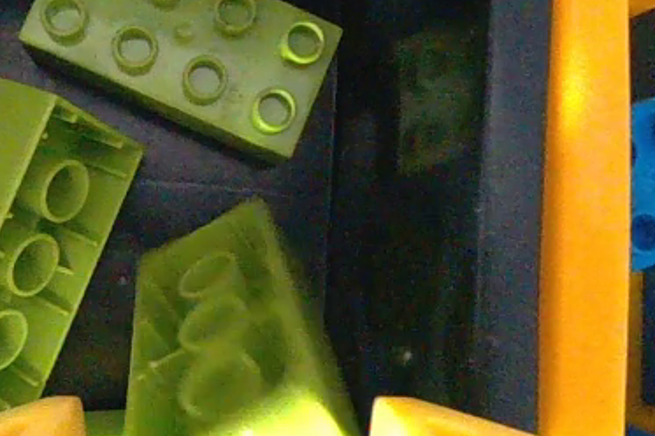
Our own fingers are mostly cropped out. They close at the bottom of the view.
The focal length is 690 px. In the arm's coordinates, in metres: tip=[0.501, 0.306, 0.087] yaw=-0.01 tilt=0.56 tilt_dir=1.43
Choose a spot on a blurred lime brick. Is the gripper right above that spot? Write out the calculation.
Blurred lime brick: pixel (222, 357)
Spot straight below the gripper: (229, 431)
Offset right in the image ~ 0.000 m
Offset up in the image ~ 0.008 m
Image right, in the arm's axes = (cos(yaw), sin(yaw)) = (cos(-0.01), sin(-0.01)) = (1.000, -0.010)
Image up, in the arm's axes = (-sin(yaw), cos(yaw)) = (0.010, 1.000)
Move = offset right * image right + offset up * image up = 0.000 * (1.000, -0.010) + 0.008 * (0.010, 1.000) = (0.000, 0.008) m
Goal = tip + move = (0.501, 0.306) + (0.000, 0.008) = (0.501, 0.314) m
Length of the move = sqrt(0.000**2 + 0.008**2) = 0.008 m
Lined up (within 0.02 m)? 0.008 < 0.02, so yes
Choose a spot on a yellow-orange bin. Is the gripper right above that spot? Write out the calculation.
Yellow-orange bin: pixel (585, 183)
Spot straight below the gripper: (229, 431)
Offset right in the image ~ 0.049 m
Offset up in the image ~ 0.033 m
Image right, in the arm's axes = (cos(yaw), sin(yaw)) = (cos(-0.01), sin(-0.01)) = (1.000, -0.010)
Image up, in the arm's axes = (-sin(yaw), cos(yaw)) = (0.010, 1.000)
Move = offset right * image right + offset up * image up = 0.049 * (1.000, -0.010) + 0.033 * (0.010, 1.000) = (0.049, 0.033) m
Goal = tip + move = (0.501, 0.306) + (0.049, 0.033) = (0.550, 0.339) m
Length of the move = sqrt(0.049**2 + 0.033**2) = 0.059 m
Lined up (within 0.02 m)? 0.059 >= 0.02, so no
